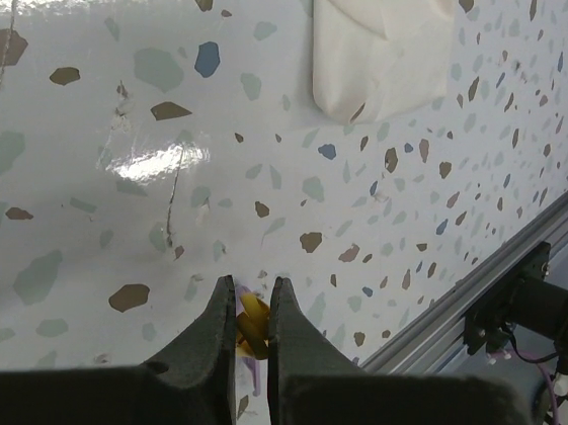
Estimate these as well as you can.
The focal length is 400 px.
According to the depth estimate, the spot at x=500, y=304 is 47 centimeters from the camera.
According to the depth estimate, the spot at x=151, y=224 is 19 centimeters from the camera.
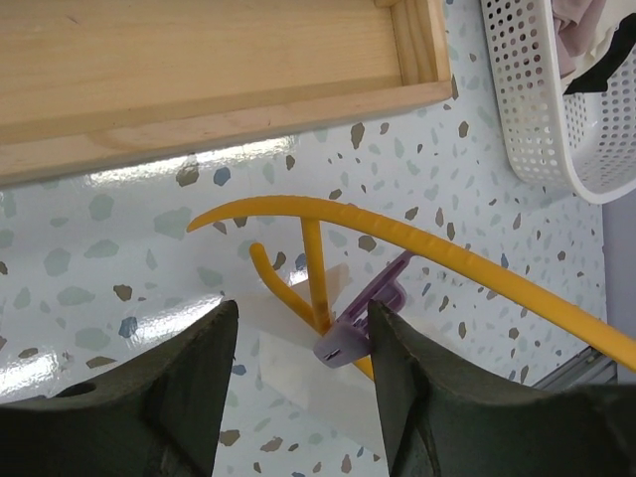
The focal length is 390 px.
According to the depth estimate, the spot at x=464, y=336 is 46 centimeters from the camera.
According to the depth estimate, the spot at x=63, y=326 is 26 centimeters from the camera.
